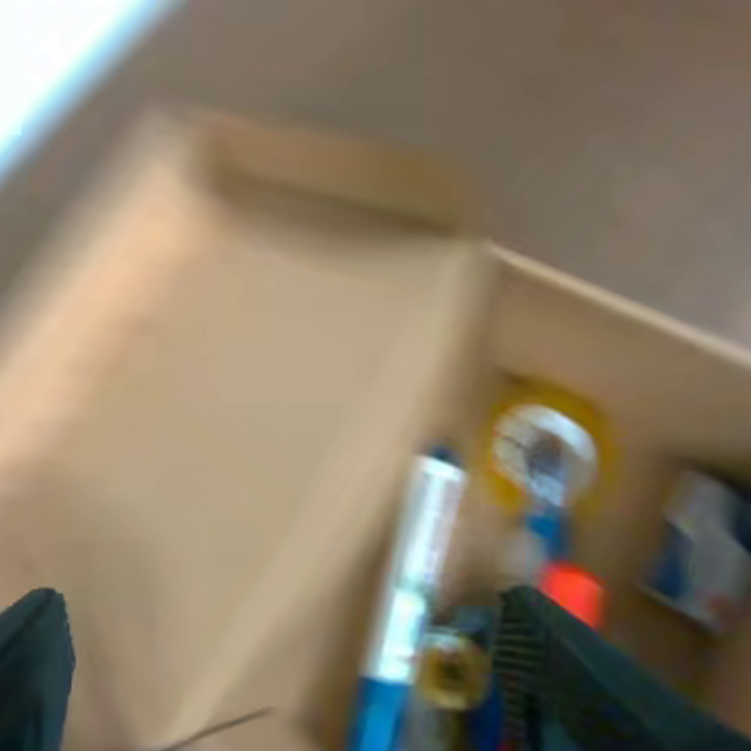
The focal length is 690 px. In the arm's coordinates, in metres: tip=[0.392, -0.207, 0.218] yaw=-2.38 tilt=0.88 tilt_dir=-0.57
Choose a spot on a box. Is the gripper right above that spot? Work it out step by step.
Box: at (270, 322)
Spot straight below the gripper: (421, 649)
Error right in the image ≈ -0.044 m
Error up in the image ≈ 0.116 m
Image right, in the arm's axes = (cos(yaw), sin(yaw)) = (cos(-2.38), sin(-2.38)) = (-0.724, -0.690)
Image up, in the arm's axes = (-sin(yaw), cos(yaw)) = (0.690, -0.724)
Move = error right * image right + error up * image up = -0.044 * (-0.724, -0.690) + 0.116 * (0.690, -0.724) = (0.112, -0.054) m
New position = tip + move = (0.392, -0.207) + (0.112, -0.054) = (0.504, -0.261) m
Length of the move = sqrt(0.112^2 + (-0.054)^2) = 0.124 m
Lined up (within 0.02 m)? 0.124 >= 0.02, so no
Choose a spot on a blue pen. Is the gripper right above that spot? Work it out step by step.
Blue pen: at (438, 482)
Spot straight below the gripper: (421, 649)
Error right in the image ≈ 0.011 m
Error up in the image ≈ 0.068 m
Image right, in the arm's axes = (cos(yaw), sin(yaw)) = (cos(-2.38), sin(-2.38)) = (-0.724, -0.690)
Image up, in the arm's axes = (-sin(yaw), cos(yaw)) = (0.690, -0.724)
Move = error right * image right + error up * image up = 0.011 * (-0.724, -0.690) + 0.068 * (0.690, -0.724) = (0.039, -0.057) m
New position = tip + move = (0.392, -0.207) + (0.039, -0.057) = (0.431, -0.264) m
Length of the move = sqrt(0.039^2 + (-0.057)^2) = 0.069 m
Lined up (within 0.02 m)? 0.069 >= 0.02, so no
